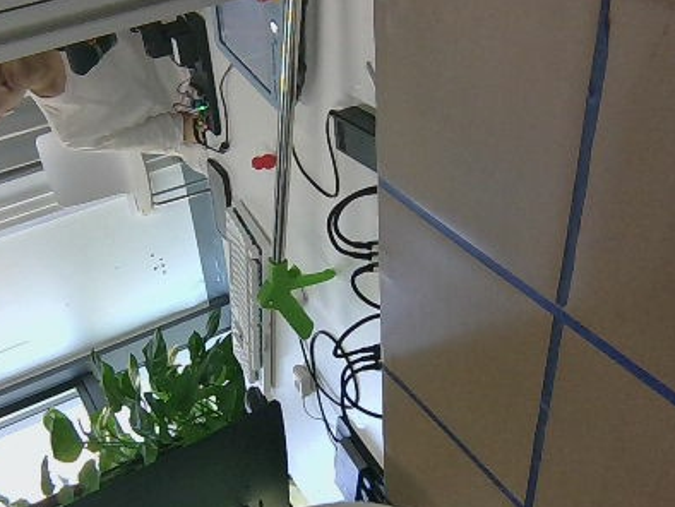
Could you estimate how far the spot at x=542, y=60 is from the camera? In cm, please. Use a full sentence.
Relative to the camera, the spot at x=542, y=60 sits at a depth of 52.2 centimetres.

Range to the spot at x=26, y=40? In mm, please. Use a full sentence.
The distance from the camera to the spot at x=26, y=40 is 498 millimetres.

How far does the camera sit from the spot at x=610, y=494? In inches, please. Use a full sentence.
The camera sees the spot at x=610, y=494 at a depth of 24.3 inches.

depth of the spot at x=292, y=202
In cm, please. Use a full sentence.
From the lens, the spot at x=292, y=202 is about 115.2 centimetres away.

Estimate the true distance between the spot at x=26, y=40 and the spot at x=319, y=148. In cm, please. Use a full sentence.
The direct distance between the spot at x=26, y=40 and the spot at x=319, y=148 works out to 54.1 centimetres.

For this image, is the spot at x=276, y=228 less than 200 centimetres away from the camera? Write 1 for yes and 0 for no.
1

